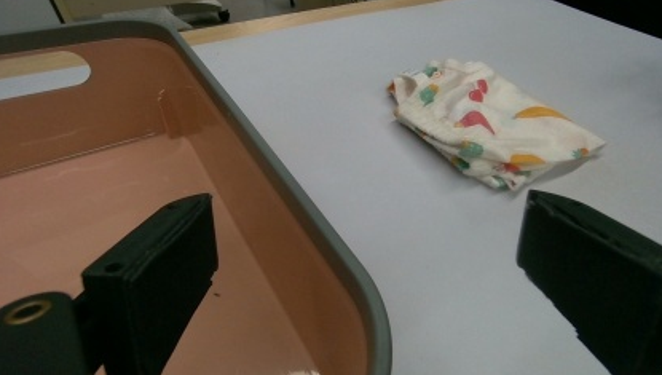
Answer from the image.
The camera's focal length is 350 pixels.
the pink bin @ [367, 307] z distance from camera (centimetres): 10
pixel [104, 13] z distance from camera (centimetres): 116
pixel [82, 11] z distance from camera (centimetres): 112
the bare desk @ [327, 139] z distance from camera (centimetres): 29
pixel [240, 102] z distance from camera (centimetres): 32
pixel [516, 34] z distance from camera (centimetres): 47
